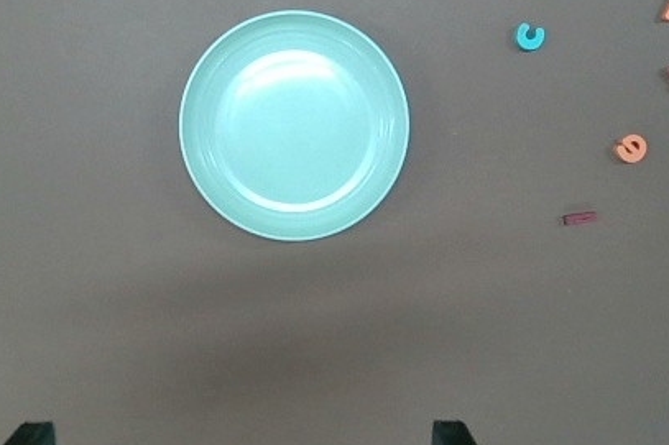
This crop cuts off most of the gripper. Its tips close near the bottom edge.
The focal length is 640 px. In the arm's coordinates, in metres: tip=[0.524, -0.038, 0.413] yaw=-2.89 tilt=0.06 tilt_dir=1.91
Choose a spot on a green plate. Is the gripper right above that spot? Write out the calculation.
Green plate: at (293, 114)
Going straight down, the gripper lands at: (272, 195)
Gap right in the picture: about 0.021 m
Gap up in the picture: about 0.072 m
Picture right, in the arm's axes = (cos(yaw), sin(yaw)) = (cos(-2.89), sin(-2.89)) = (-0.969, -0.249)
Picture up, in the arm's axes = (-sin(yaw), cos(yaw)) = (0.249, -0.969)
Move = gap right * picture right + gap up * picture up = 0.021 * (-0.969, -0.249) + 0.072 * (0.249, -0.969) = (-0.002, -0.075) m
New position = tip + move = (0.524, -0.038) + (-0.002, -0.075) = (0.522, -0.113) m
Distance to move = sqrt((-0.002)^2 + (-0.075)^2) = 0.075 m
Lined up (within 0.02 m)? 0.075 >= 0.02, so no
